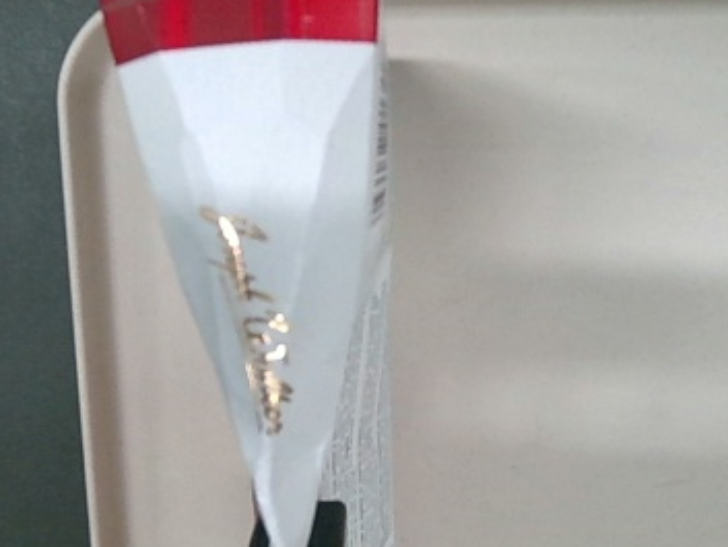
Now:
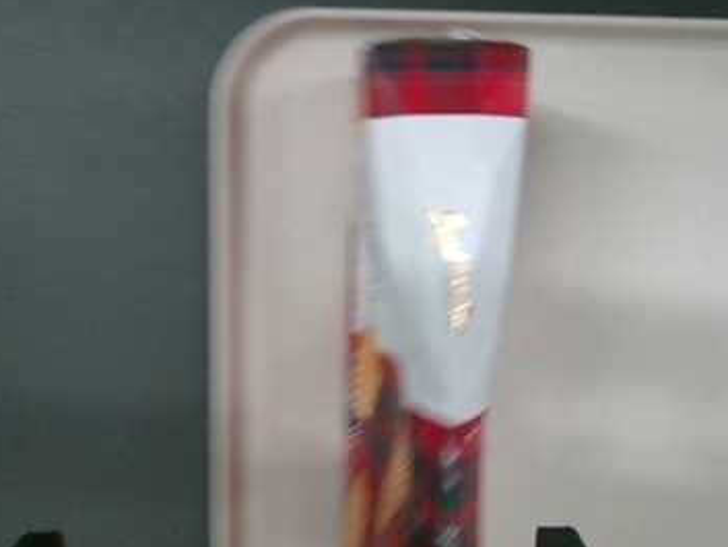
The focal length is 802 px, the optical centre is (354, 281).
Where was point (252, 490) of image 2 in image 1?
out of view
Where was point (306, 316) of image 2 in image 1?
[176, 347]
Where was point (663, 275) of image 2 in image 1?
[592, 277]
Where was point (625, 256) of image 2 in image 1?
[548, 258]
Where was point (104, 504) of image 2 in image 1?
out of view
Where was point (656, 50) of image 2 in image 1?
[571, 13]
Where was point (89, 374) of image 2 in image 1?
out of view
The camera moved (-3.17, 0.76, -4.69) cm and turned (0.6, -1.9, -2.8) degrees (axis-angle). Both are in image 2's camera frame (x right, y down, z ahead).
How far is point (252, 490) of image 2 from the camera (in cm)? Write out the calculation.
Same point in image 1: out of view, so can't triangulate
Depth ≈ 31.7 cm
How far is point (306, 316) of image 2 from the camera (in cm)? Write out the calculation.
Same point in image 1: (176, 347)
Lens distortion: small
Corrected for the turn = (176, 347) rotated by (-0.6, 1.9, 2.8) degrees = (200, 347)
Disparity in x = 200 - 306 = -106 px
Pixels from centre = 200 - 354 = -154 px
Depth = (focal length * move right - pixels from centre * move ahead) / disparity = (802 * (-3.17) - (-154) * (-4.69)) / (-106) = (-2542.34 - 722.26) / (-106) = -3264.6 / (-106) = 30.8 cm
